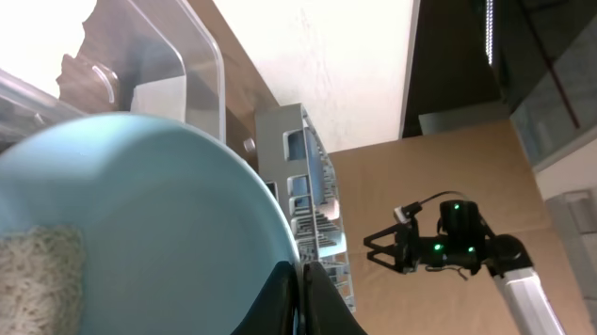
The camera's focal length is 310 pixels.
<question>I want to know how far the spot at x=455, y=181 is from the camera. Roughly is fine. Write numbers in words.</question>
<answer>one thousand one hundred twenty-seven millimetres</answer>
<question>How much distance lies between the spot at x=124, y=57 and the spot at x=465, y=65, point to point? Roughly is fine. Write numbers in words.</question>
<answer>one thousand one hundred fifteen millimetres</answer>
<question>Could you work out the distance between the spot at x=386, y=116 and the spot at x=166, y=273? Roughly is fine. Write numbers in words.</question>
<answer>nine hundred eighty-six millimetres</answer>
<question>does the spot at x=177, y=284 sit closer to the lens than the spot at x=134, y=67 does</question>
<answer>yes</answer>
